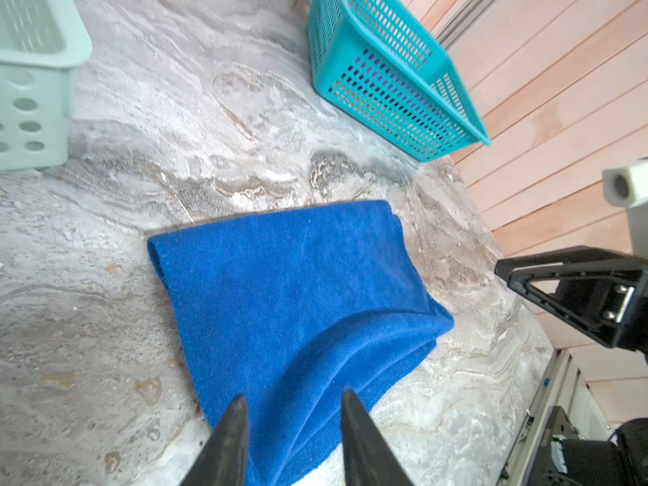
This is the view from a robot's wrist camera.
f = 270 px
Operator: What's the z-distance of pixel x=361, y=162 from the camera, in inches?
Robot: 16.6 in
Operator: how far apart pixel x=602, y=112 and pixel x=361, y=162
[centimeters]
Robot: 52.4 cm
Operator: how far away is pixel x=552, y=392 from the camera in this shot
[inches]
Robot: 20.2 in
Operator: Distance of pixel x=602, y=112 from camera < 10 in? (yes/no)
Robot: no
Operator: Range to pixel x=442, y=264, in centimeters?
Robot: 45.0 cm
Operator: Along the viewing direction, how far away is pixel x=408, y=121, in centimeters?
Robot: 46.5 cm
